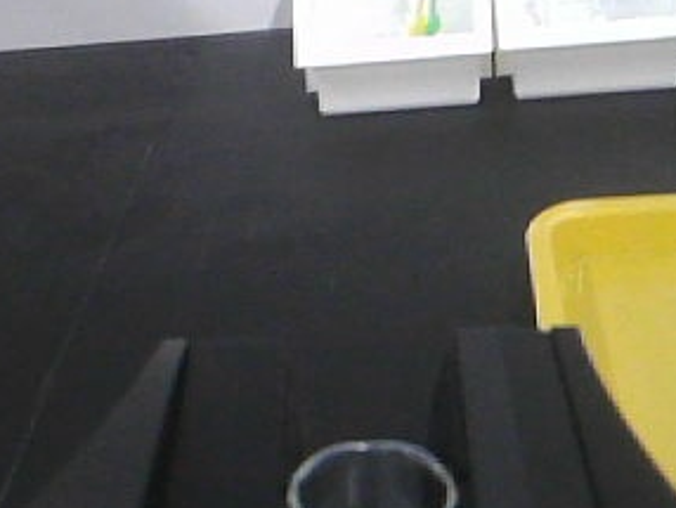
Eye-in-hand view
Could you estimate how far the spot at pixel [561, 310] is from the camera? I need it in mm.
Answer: Around 629 mm.
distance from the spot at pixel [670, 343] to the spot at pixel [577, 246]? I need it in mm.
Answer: It comes to 92 mm.
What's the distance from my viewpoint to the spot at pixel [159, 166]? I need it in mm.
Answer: It's roughly 897 mm from the lens.
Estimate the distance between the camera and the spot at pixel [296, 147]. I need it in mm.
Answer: The depth is 899 mm.
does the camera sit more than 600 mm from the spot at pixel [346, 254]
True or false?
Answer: True
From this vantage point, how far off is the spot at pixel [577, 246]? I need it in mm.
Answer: About 712 mm.
